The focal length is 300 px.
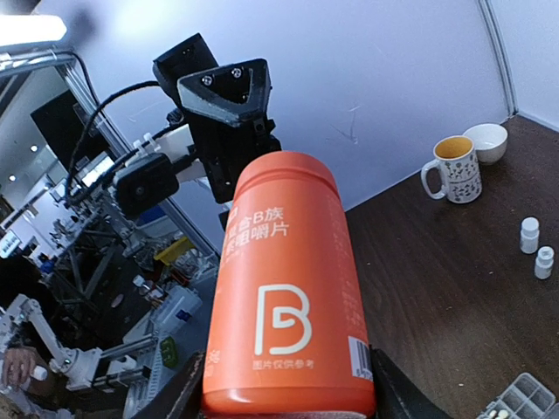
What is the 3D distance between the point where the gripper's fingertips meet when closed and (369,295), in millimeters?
467

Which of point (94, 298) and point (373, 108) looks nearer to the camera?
point (373, 108)

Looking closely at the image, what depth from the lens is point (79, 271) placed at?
324.9 cm

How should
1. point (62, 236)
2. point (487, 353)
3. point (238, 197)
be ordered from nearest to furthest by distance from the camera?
1. point (238, 197)
2. point (487, 353)
3. point (62, 236)

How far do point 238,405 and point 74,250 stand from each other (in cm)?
437.9

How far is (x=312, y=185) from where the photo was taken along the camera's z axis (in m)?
0.116

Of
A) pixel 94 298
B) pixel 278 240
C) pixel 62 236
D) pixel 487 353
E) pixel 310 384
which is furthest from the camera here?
pixel 94 298

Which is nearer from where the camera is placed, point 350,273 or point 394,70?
point 350,273

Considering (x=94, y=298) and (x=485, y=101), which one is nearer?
(x=485, y=101)

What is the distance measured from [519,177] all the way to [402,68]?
1.251 feet

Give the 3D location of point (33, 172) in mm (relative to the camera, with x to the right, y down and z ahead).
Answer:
(-3671, -515, 3255)

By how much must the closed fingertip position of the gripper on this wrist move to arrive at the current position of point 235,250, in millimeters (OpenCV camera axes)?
(-18, -40, 7)

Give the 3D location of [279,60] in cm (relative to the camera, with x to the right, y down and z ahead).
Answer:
(-1.0, -33.5, 62.2)

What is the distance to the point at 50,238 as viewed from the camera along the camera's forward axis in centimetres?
305.3

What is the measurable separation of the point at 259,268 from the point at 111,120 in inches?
29.03

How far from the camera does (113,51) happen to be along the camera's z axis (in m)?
0.559

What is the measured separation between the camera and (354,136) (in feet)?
2.367

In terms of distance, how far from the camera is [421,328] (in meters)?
0.410

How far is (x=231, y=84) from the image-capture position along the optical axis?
0.631 feet

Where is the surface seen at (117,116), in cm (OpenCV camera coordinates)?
(-41.5, -22.7, 63.8)

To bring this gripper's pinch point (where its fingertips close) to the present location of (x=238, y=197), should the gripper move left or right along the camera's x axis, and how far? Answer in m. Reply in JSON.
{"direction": "left", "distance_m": 0.020}

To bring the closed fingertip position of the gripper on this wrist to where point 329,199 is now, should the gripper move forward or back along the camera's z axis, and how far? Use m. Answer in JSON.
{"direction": "forward", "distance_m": 0.023}

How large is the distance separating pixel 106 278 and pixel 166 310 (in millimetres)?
3776

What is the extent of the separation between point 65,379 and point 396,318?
1022 millimetres

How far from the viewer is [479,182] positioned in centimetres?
52.2

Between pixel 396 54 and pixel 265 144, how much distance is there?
581 millimetres

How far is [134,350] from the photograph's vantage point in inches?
28.61
